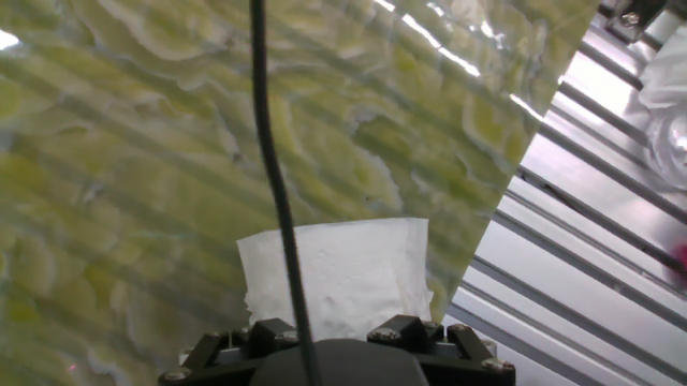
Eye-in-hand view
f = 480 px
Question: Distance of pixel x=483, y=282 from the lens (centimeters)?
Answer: That's 36.9 cm.

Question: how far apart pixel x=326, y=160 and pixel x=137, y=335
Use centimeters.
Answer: My estimate is 17.1 cm.

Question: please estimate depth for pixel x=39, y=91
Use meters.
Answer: Estimated at 0.316 m.

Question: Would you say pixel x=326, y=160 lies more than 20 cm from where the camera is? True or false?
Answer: True

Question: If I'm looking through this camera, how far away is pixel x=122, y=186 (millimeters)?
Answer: Roughly 321 mm.

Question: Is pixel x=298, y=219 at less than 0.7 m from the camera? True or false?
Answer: True

